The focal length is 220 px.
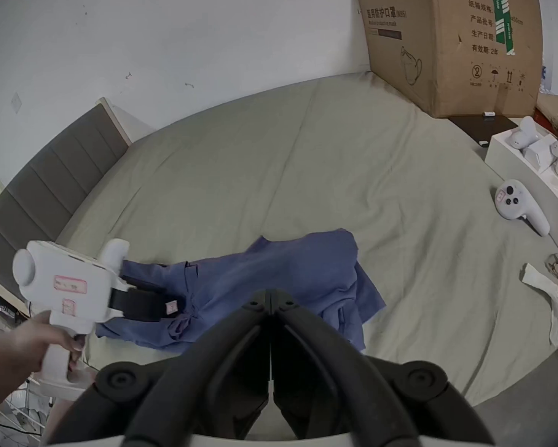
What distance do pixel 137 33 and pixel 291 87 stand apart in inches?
34.71

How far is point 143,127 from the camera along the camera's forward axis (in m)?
1.09

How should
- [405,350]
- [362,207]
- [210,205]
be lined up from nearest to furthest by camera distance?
[405,350] < [362,207] < [210,205]

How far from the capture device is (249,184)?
0.45m

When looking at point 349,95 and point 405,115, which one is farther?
point 349,95

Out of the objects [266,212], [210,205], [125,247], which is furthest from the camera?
[210,205]

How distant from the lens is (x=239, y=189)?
44.6 cm

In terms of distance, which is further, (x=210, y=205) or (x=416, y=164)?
(x=210, y=205)

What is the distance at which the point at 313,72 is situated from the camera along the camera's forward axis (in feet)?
2.86

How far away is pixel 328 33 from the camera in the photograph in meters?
0.72

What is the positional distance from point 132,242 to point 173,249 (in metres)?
0.15

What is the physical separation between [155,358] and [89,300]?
0.14 meters

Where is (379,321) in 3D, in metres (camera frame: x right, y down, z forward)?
(0.118, 0.116, 0.223)

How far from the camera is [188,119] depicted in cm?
98.4

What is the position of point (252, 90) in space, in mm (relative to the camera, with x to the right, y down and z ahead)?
(-132, -671, 951)

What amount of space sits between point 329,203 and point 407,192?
138mm

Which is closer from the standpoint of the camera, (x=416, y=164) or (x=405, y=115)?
(x=416, y=164)

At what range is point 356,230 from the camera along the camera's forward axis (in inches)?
12.22

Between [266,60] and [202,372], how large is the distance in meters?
1.13

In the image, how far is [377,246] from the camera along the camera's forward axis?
28.5 centimetres

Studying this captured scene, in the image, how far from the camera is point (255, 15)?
25.83 inches

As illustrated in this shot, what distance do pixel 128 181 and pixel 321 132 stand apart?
0.72 metres

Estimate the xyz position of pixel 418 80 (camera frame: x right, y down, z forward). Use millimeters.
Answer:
(422, -406, 457)
